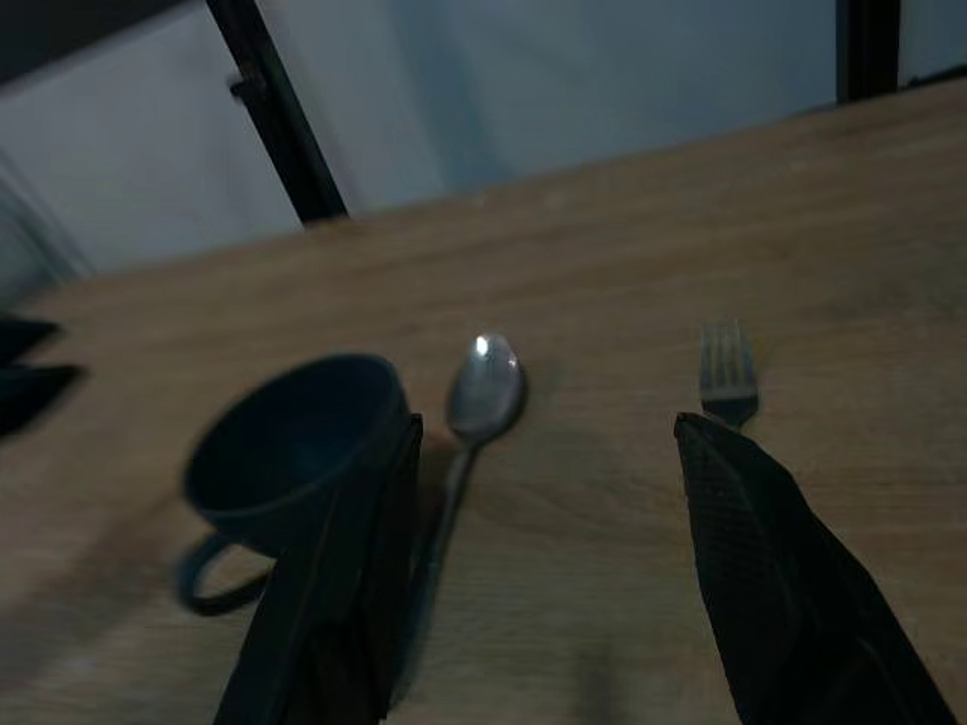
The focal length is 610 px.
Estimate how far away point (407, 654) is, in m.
0.206
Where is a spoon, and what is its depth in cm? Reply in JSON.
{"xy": [488, 391], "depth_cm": 29.6}
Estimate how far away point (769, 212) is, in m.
0.390
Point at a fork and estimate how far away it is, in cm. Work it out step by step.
Position in the image: (727, 373)
Edges: (700, 375), (754, 375)
Span in the image = 754 - 700 = 54 px
Actual span ≈ 2.2 cm
Depth = focal length * actual span / span in the image = 610 * 2.2 / 54 = 24.9 cm
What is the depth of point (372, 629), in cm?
7.2
